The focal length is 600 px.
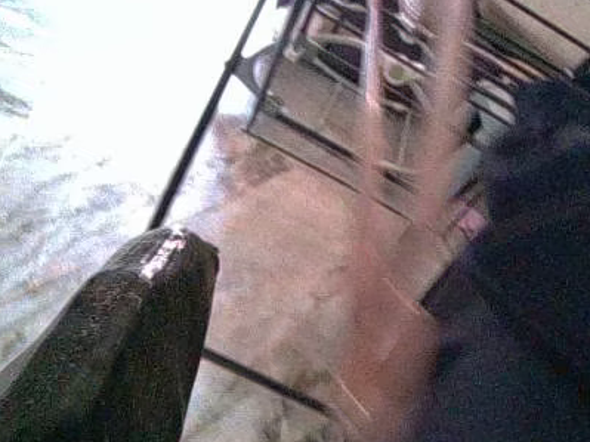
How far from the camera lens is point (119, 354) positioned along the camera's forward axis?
0.07 metres

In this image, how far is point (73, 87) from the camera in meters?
1.27

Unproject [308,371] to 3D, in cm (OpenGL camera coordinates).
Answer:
(2.3, -25.1, -99.6)

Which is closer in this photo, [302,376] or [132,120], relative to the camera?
[302,376]

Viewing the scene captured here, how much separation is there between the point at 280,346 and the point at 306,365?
5.5 cm

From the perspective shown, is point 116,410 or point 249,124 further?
point 249,124

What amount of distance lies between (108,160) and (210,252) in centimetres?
111.3

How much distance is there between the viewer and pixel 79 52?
136.3 cm

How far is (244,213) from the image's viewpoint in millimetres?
1221

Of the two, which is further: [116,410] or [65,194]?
[65,194]

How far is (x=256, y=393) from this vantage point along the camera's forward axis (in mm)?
926

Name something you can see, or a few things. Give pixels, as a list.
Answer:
- hanger [402, 169]

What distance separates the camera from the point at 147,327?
7.4cm

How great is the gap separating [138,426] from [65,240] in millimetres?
978

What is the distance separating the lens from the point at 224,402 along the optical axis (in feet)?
2.94

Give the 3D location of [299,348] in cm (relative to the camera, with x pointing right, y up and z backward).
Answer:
(0.8, -21.8, -102.5)

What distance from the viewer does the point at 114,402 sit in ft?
0.22

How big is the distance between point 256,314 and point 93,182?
37.4 cm
